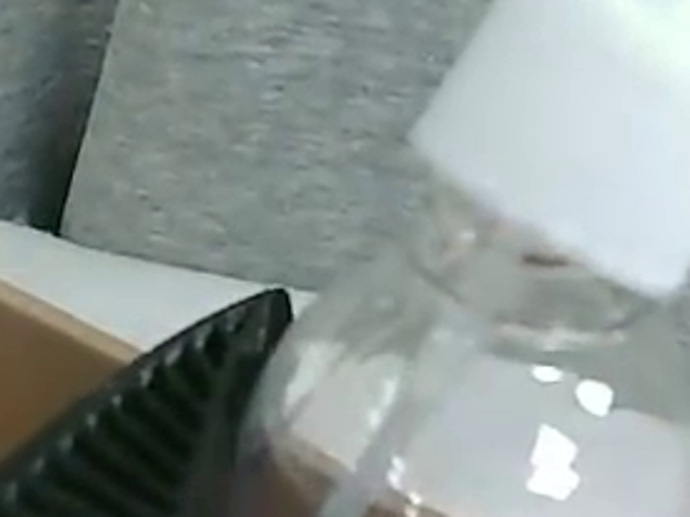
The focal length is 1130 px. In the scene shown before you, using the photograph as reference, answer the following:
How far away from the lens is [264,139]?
0.24 meters

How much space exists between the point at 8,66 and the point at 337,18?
87mm

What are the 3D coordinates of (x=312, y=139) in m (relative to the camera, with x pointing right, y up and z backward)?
(-0.007, 0.026, -0.243)

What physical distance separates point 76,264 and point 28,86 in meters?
0.04

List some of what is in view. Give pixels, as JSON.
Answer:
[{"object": "spray bottle", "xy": [555, 480]}, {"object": "clear bottle", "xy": [528, 432]}, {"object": "cap", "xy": [683, 53]}]

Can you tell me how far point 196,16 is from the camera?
23.4cm

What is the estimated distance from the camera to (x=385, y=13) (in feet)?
0.73

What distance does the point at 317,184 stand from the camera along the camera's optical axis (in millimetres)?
248

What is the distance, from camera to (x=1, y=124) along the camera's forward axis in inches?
10.77

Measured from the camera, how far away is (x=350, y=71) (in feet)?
0.76

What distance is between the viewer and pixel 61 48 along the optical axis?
10.40 inches

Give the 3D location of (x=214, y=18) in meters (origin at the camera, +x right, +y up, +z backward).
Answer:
(-0.027, 0.050, -0.233)

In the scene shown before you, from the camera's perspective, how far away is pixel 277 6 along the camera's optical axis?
0.23 m
